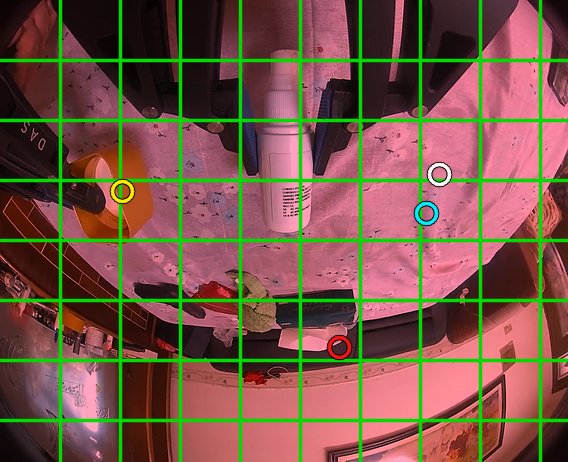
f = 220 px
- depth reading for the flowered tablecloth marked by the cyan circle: 226 millimeters.
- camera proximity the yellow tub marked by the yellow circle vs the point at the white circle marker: The yellow tub marked by the yellow circle.
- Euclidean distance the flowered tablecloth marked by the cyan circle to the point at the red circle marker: 1307 millimeters.
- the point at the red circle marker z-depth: 1237 millimeters.
